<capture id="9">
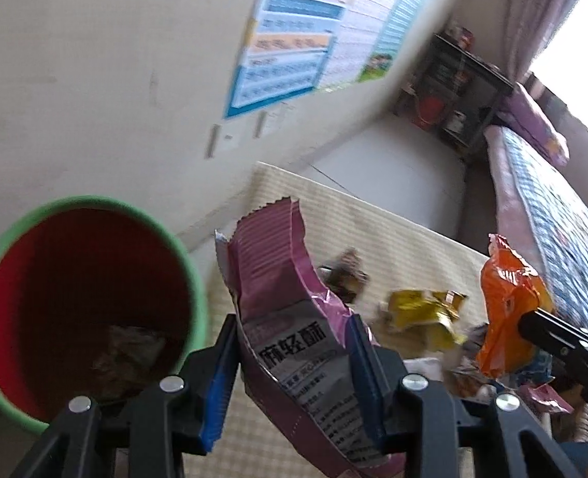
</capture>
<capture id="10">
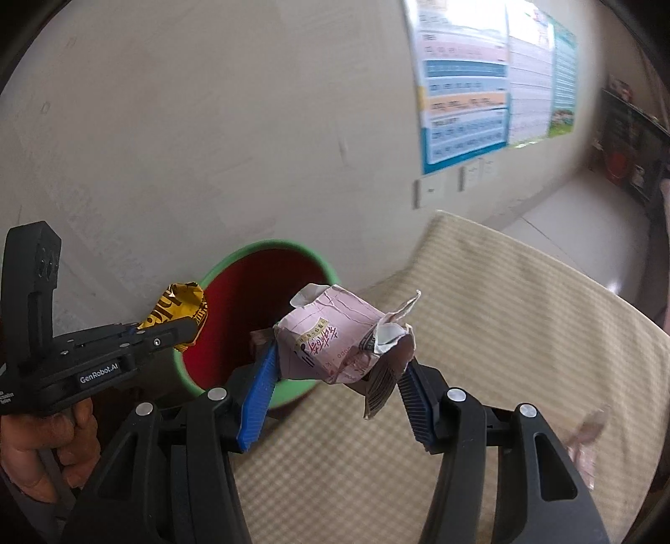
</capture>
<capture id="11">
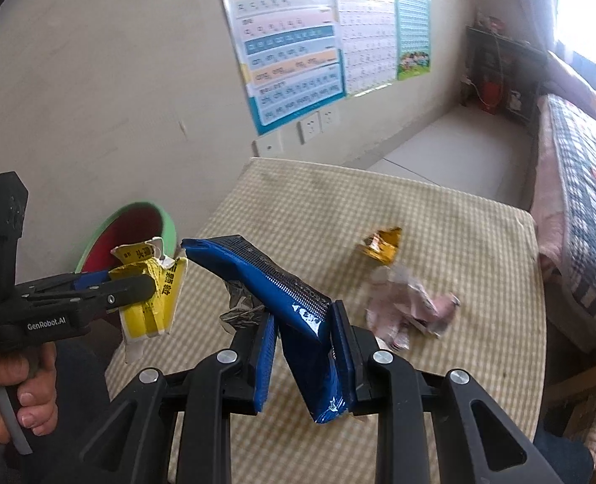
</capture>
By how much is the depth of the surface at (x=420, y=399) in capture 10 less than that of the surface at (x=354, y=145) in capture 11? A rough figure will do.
95 centimetres
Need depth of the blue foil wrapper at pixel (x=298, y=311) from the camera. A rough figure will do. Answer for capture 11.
Approximately 11 centimetres
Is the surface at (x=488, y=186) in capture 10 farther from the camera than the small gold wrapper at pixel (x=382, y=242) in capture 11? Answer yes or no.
Yes
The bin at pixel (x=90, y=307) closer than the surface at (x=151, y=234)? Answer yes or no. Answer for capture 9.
No
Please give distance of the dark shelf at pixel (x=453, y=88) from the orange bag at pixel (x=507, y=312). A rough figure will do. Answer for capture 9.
Approximately 246 centimetres
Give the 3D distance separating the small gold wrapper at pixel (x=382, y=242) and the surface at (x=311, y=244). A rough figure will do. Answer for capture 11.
Approximately 10 centimetres
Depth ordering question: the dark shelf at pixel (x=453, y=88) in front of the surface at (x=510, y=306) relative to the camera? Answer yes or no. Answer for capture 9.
No
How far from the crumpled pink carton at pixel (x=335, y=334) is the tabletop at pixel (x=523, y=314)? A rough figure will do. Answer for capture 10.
Approximately 27 centimetres
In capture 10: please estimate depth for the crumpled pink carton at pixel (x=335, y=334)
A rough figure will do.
Approximately 11 centimetres
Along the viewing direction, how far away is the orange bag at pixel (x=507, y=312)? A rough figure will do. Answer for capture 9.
Approximately 16 centimetres
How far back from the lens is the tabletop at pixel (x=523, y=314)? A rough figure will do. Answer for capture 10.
Approximately 25 centimetres
